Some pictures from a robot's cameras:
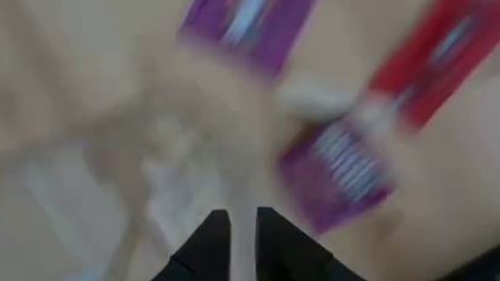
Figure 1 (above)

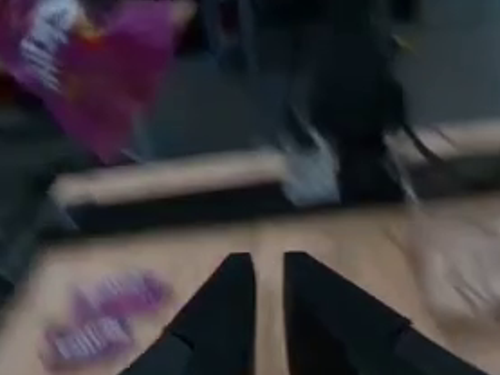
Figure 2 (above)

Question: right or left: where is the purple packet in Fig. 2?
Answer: Left

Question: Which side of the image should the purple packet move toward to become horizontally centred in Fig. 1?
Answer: Left

